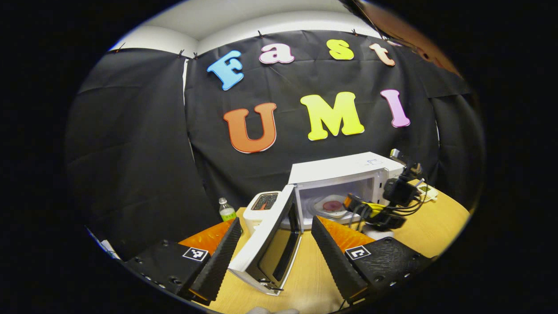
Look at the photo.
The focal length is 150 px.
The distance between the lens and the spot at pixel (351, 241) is 0.081 m.
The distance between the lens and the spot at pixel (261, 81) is 0.714 m.
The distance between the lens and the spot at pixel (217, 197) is 0.789 m.
